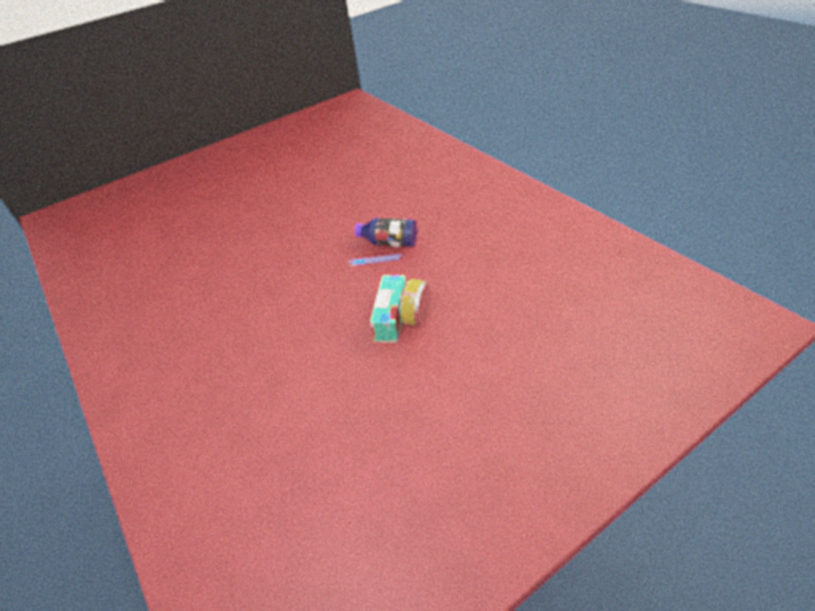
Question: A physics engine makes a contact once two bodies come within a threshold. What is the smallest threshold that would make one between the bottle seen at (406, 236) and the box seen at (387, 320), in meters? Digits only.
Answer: 0.136

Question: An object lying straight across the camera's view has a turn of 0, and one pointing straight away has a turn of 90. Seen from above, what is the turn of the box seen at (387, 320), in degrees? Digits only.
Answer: 82

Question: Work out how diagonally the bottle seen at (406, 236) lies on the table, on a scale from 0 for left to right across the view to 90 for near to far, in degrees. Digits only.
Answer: 13

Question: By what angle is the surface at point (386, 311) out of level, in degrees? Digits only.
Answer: 1

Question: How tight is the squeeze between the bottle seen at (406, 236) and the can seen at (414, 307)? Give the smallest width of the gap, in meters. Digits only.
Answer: 0.160

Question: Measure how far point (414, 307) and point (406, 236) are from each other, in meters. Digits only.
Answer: 0.248

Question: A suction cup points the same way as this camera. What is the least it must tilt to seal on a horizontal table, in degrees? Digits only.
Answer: 47

